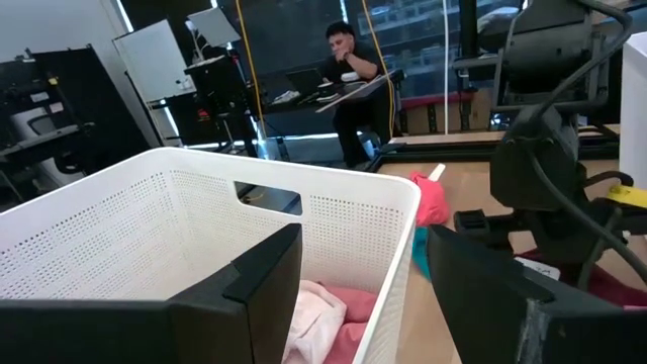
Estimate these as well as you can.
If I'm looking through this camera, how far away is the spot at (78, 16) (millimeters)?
3269
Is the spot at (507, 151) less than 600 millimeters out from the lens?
Yes.
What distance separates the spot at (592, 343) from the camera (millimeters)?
45
